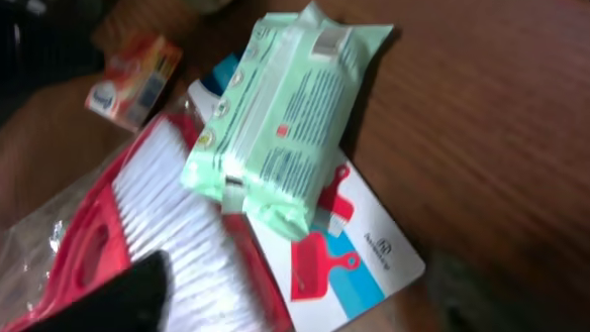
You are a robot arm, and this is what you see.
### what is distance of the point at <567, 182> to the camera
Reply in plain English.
Maybe 5.2 in.

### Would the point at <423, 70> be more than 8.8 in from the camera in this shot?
No

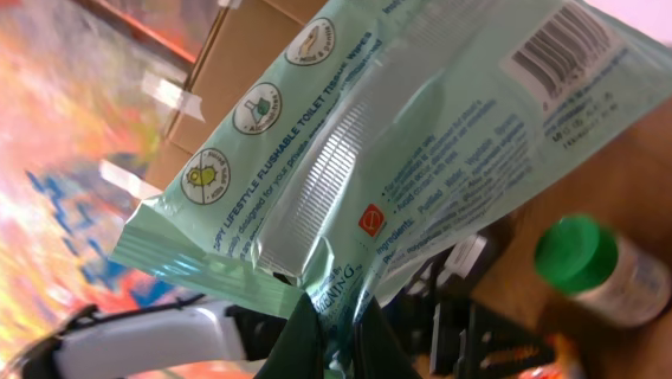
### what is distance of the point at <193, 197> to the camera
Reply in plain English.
Maybe 3.7 in.

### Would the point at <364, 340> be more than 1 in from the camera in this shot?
Yes

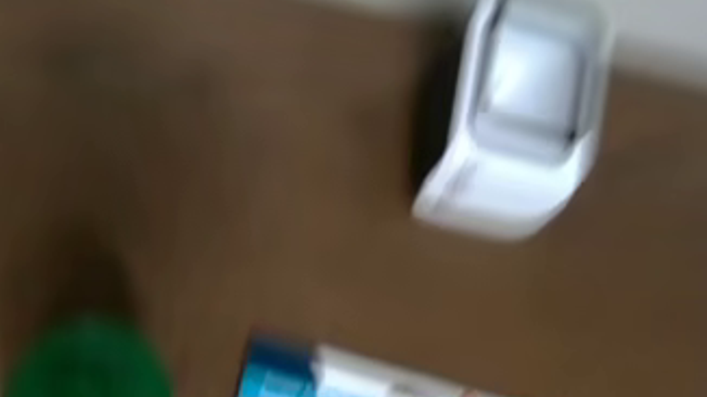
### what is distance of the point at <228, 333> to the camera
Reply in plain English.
Maybe 15.7 in.

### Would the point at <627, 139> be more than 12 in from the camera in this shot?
Yes

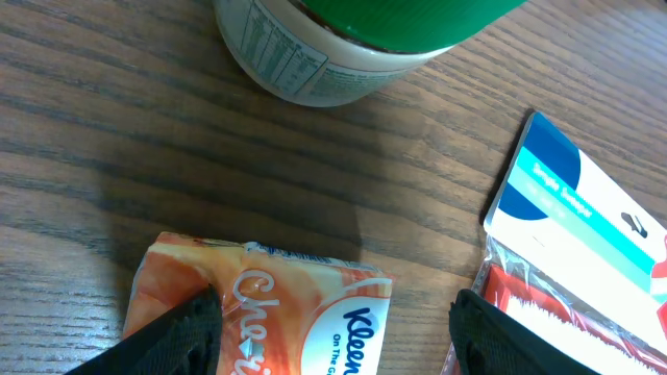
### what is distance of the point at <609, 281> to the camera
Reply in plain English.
Maybe 7.2 in.

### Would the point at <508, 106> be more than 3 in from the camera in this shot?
Yes

